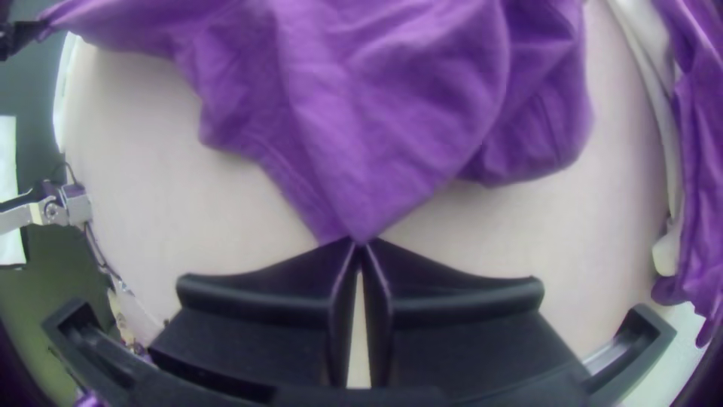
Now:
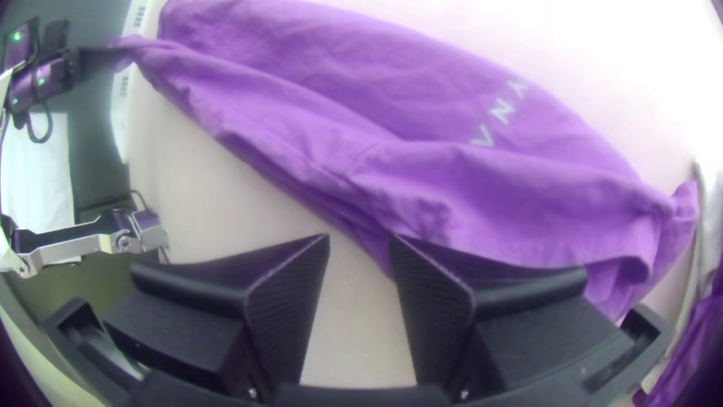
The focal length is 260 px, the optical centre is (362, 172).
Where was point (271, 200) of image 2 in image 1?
[157, 90]
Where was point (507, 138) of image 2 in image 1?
out of view
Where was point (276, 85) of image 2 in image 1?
out of view
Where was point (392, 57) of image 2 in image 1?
out of view
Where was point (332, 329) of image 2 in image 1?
[208, 230]
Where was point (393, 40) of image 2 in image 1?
out of view
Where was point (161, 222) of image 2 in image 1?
[87, 192]
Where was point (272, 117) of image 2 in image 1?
out of view
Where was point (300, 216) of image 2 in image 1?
[176, 91]
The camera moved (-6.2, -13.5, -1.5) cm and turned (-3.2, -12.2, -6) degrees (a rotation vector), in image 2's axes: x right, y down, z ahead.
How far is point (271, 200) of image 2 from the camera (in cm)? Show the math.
Match in image 1: (157, 90)
Lens distortion: too large to triangulate
Depth by eye ≈ 23.0 cm
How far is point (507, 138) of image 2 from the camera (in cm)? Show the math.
Match in image 1: out of view, so can't triangulate
Depth by eye ≈ 9.8 cm
